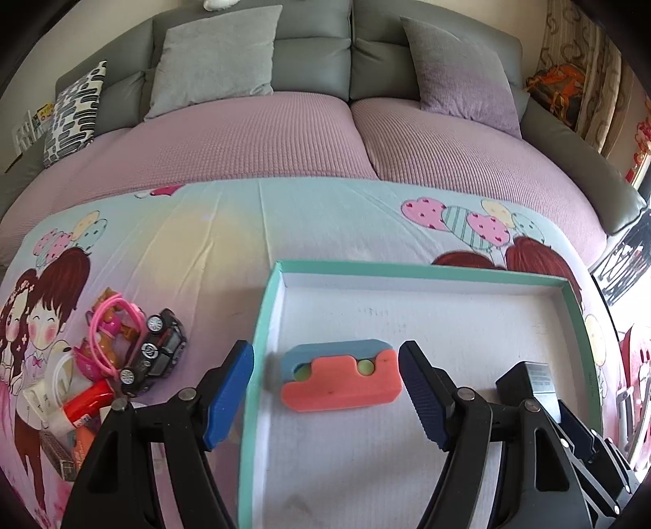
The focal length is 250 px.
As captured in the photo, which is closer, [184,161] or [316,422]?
[316,422]

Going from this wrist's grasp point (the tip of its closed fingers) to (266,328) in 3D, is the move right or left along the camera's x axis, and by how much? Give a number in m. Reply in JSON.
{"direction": "left", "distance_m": 0.036}

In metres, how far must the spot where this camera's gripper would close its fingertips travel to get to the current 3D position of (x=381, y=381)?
0.040

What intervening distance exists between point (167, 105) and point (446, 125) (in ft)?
2.439

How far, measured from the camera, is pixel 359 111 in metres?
0.588

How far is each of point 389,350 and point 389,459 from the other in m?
0.072

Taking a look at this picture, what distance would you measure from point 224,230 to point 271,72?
630mm

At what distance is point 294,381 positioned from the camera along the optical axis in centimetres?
13.3

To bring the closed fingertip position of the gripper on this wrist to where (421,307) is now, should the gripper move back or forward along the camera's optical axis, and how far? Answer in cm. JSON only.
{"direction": "forward", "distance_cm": 5.2}

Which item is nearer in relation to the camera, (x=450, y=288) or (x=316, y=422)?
(x=316, y=422)

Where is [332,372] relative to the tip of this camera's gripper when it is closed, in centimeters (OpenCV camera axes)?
(0.5, 1.8, 0.5)

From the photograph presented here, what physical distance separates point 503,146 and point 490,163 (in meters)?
0.200

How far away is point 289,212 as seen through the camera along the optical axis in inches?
9.48

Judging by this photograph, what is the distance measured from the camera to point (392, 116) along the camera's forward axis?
0.486 m

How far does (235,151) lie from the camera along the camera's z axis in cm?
33.5

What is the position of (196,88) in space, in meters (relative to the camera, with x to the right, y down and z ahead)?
(-0.352, -0.529, 0.468)

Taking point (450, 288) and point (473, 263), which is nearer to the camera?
point (450, 288)

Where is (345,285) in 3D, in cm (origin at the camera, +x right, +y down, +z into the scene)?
(1.6, 0.3, 18.4)

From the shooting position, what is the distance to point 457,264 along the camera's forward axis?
207 millimetres

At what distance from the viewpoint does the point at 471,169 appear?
1.140 feet

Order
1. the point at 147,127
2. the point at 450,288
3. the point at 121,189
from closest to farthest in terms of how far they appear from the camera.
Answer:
the point at 450,288 → the point at 121,189 → the point at 147,127

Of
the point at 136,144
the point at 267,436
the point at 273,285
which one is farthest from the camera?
the point at 136,144

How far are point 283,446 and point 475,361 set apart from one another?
14.7cm

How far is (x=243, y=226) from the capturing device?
22.7cm

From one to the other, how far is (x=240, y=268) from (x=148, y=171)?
0.315 metres

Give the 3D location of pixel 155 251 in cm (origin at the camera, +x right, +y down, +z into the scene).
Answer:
(-16.8, -2.8, 20.7)

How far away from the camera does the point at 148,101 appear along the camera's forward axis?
566mm
